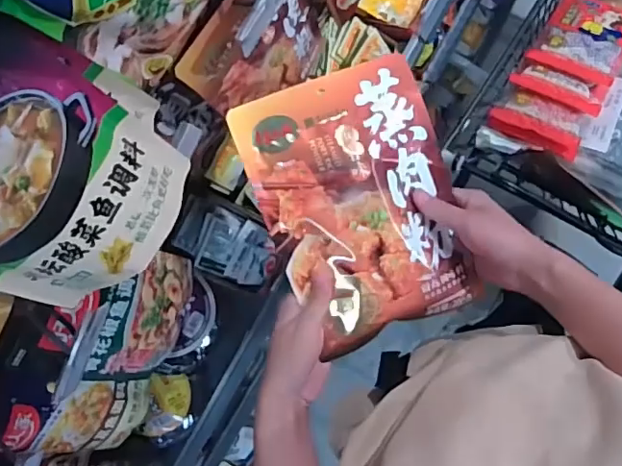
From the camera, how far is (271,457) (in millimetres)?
530

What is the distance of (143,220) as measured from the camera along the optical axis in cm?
42.8

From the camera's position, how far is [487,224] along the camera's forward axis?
1.761 ft

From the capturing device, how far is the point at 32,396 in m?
0.594

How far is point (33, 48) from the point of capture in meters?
0.328

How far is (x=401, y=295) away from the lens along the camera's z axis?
579 mm

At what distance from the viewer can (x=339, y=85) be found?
55.2 cm

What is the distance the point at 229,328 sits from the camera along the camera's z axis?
95.2 centimetres
